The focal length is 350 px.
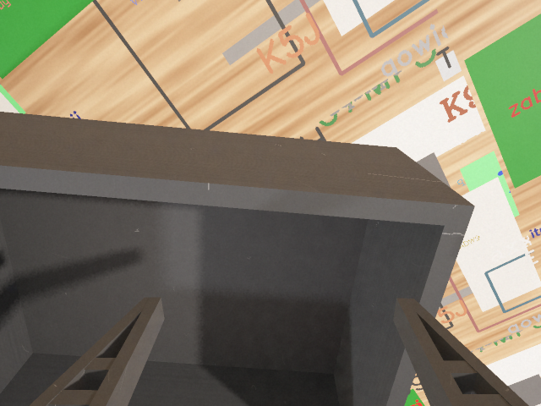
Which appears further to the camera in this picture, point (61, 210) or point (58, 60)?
point (61, 210)

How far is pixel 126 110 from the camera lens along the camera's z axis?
0.148 metres

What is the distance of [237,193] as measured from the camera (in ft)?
0.305

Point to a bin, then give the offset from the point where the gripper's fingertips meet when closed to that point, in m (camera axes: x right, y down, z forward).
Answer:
(217, 266), offset (-0.029, 0.004, 0.083)

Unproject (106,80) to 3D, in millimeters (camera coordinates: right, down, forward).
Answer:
(-68, -51, 143)

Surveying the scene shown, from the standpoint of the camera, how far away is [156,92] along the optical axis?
0.475ft

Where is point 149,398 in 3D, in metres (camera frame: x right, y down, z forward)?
(-0.063, 0.102, 0.180)

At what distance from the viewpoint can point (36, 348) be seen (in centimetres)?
19.8

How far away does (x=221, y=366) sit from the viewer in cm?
20.2

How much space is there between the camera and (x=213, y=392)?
0.610 ft

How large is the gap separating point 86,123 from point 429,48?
0.142m

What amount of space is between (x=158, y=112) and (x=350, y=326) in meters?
0.139

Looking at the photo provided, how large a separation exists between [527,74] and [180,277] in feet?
0.592

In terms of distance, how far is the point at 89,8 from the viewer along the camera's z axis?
132mm

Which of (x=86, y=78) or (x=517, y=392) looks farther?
(x=517, y=392)

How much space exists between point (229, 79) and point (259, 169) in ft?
0.184

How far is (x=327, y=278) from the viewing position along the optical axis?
0.583ft

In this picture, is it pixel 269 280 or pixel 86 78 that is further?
pixel 269 280
